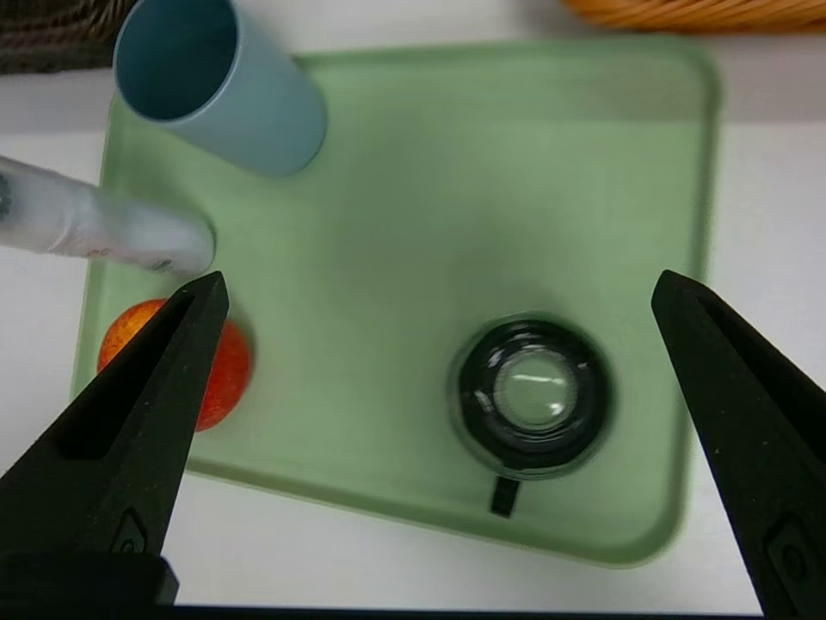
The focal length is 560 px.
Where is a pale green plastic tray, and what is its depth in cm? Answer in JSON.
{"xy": [498, 196], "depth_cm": 31.8}
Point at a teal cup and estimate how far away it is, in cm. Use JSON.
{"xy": [200, 63], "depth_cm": 30.1}
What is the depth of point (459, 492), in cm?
30.6
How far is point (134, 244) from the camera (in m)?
0.303
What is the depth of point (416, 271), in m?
0.328
